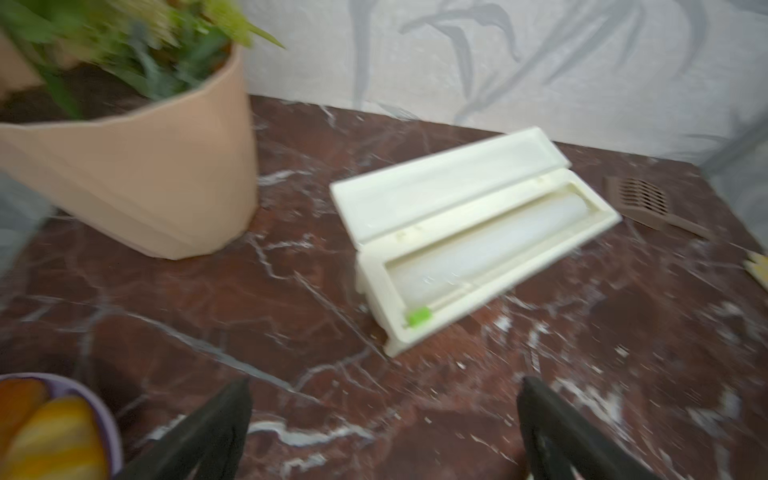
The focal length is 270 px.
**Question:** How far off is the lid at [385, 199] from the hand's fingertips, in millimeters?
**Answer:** 224 mm.

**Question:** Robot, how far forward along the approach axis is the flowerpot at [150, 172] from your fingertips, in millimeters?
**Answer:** 132 mm.

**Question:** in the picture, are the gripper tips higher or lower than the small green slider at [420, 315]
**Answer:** Lower.

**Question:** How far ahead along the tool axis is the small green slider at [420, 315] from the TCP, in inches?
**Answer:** 4.6 in.

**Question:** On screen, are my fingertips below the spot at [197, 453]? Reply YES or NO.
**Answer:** NO.

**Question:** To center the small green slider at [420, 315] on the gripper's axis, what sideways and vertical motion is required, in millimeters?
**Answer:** Right 33 mm, then down 73 mm.

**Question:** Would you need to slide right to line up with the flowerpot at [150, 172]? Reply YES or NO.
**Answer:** NO.

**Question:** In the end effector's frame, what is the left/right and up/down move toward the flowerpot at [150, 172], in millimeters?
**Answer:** Left 168 mm, then up 40 mm.

